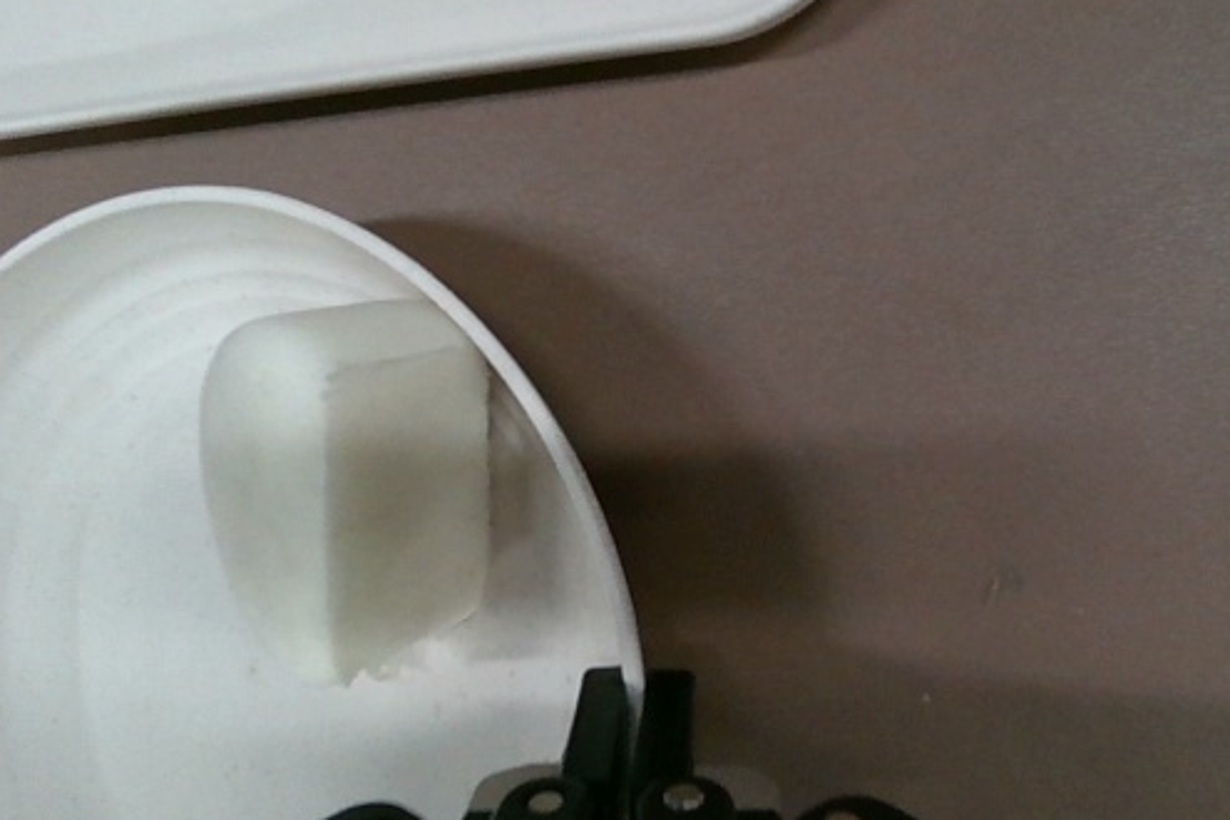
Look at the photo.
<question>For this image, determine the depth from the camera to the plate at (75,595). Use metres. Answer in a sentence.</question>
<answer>Seen from the camera, the plate at (75,595) lies at a depth of 0.231 metres.</answer>
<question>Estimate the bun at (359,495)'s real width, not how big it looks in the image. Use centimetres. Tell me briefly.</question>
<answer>Measured across, the bun at (359,495) comes to 5.6 centimetres.</answer>
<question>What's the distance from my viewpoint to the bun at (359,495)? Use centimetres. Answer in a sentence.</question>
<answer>From where the picture was taken, the bun at (359,495) is about 16.7 centimetres away.</answer>
